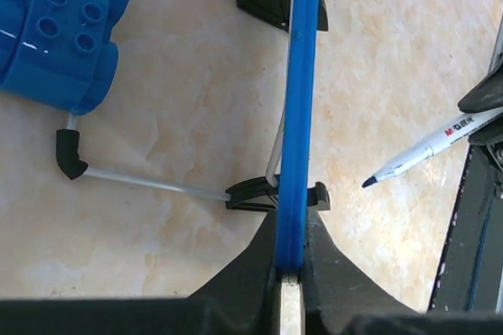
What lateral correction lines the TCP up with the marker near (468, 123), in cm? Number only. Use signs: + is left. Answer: -8.1
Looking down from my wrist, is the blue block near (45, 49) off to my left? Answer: Yes.
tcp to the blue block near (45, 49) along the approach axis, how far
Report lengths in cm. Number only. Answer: 8.6
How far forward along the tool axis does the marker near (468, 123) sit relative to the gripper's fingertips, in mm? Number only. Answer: 68
